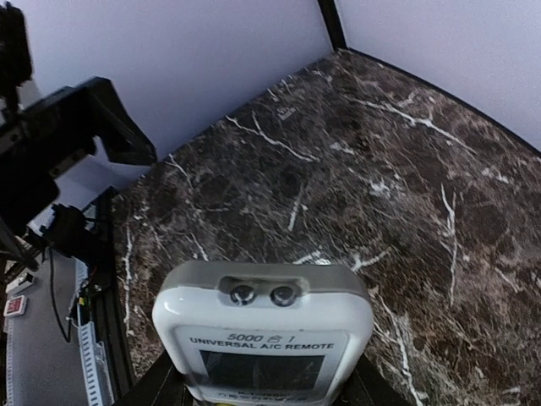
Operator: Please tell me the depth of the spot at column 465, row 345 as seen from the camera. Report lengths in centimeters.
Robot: 24
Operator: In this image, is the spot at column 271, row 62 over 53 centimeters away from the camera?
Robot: yep
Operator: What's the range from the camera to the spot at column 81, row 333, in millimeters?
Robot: 445
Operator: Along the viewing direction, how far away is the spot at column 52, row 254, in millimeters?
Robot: 645
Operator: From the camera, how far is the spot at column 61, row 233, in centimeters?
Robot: 44
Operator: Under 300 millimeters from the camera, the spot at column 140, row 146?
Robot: yep
